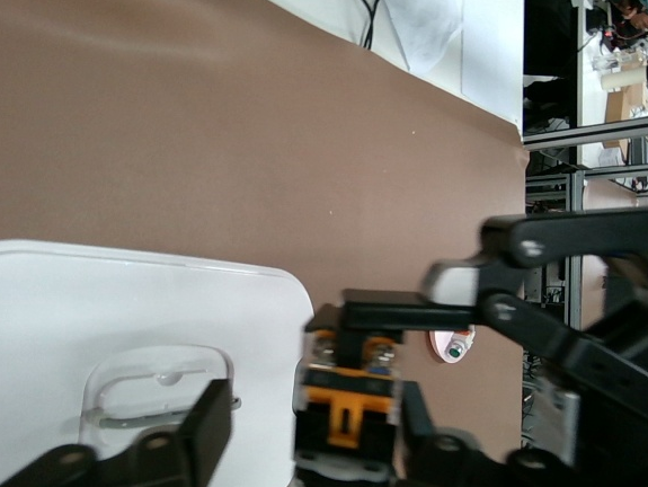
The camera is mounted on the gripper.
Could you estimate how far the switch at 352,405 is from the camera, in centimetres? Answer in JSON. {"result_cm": 13.9}
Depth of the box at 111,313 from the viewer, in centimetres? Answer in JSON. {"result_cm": 32.2}
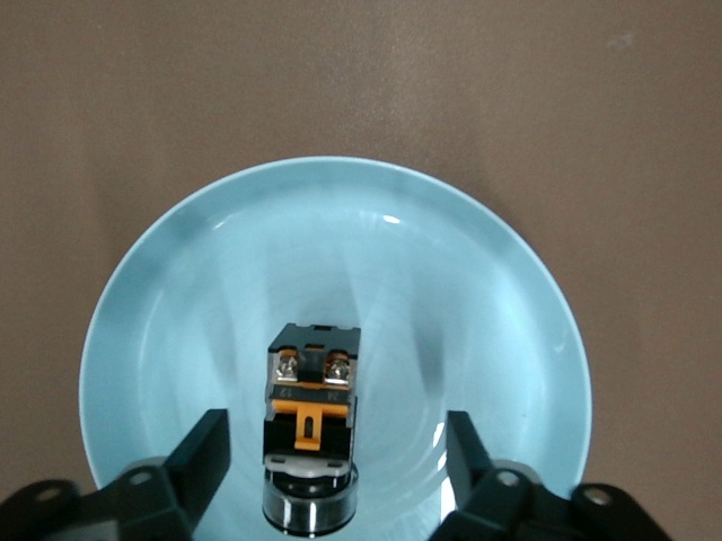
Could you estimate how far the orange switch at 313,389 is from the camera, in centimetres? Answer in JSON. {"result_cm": 14.2}
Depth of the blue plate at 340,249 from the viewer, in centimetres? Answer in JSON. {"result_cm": 16.6}
